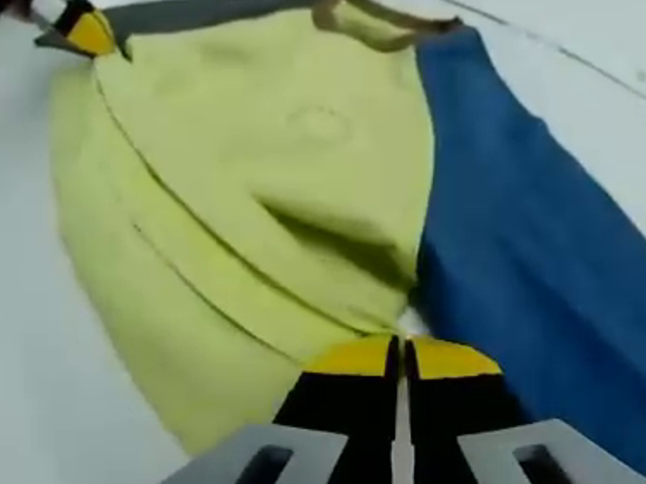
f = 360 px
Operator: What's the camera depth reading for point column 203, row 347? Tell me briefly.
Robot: The camera sees point column 203, row 347 at a depth of 0.127 m.
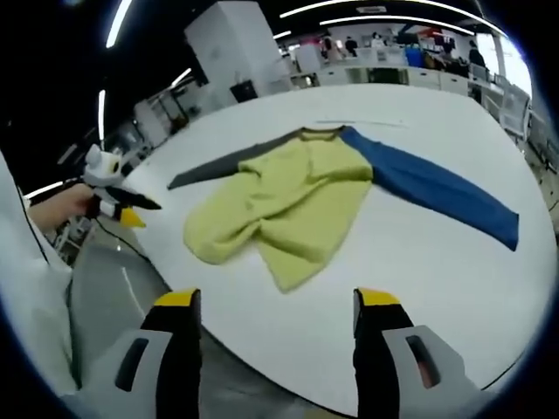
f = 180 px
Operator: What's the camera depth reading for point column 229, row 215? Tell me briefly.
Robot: The camera sees point column 229, row 215 at a depth of 0.338 m.
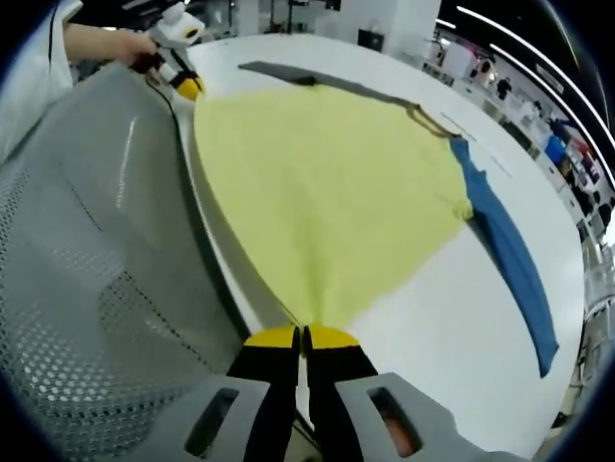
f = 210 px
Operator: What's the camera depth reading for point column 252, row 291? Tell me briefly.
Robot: The camera sees point column 252, row 291 at a depth of 0.142 m.
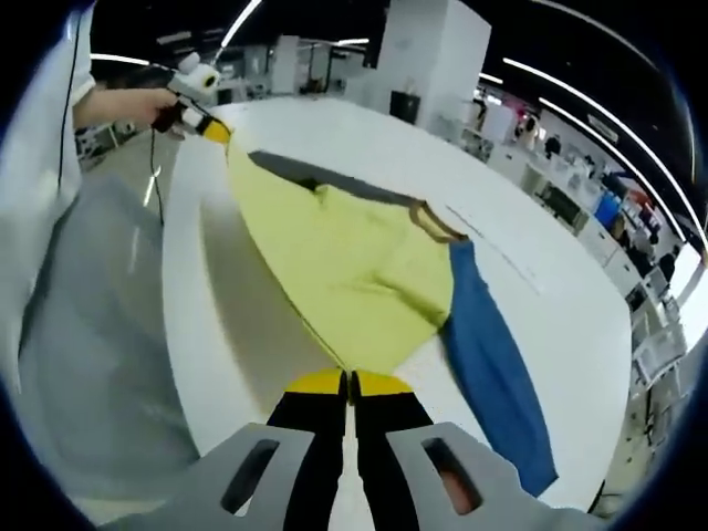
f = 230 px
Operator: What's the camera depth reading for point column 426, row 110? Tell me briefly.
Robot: The camera sees point column 426, row 110 at a depth of 2.260 m.
